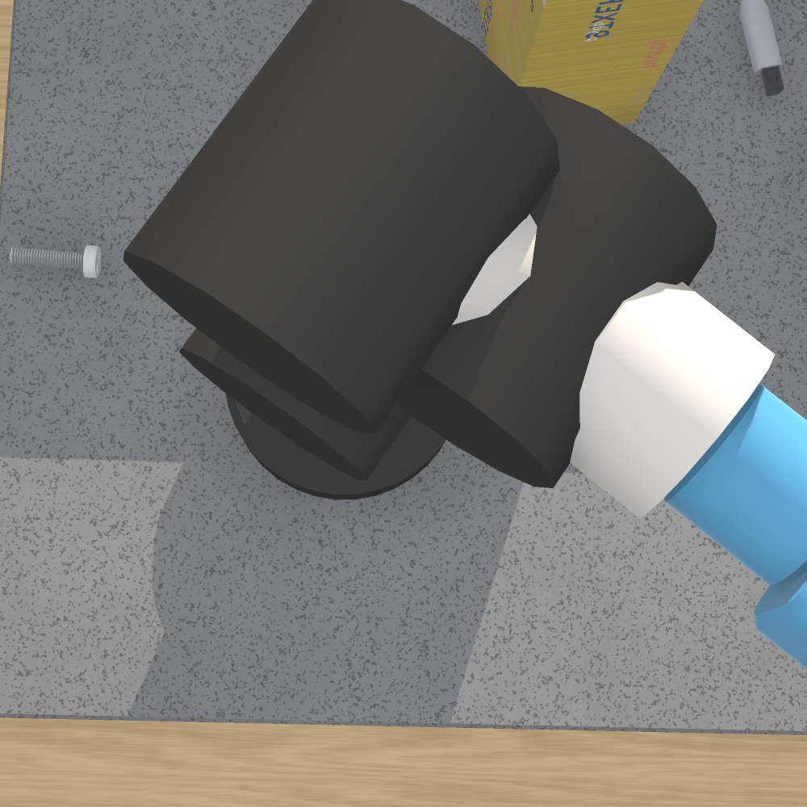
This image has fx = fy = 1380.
Q1. depth of the plug near x=762, y=44
Answer in cm. No need to be exact.
A1. 67

Q2. depth of the point at x=264, y=457
Answer in cm. No need to be exact.
A2. 61

Q3. depth of the bolt near x=60, y=259
Answer in cm. No need to be exact.
A3. 64

Q4. depth of the point at x=618, y=713
Answer in cm. No need to be exact.
A4. 63

Q5. depth of the point at x=377, y=192
Answer in cm. No need to be exact.
A5. 33

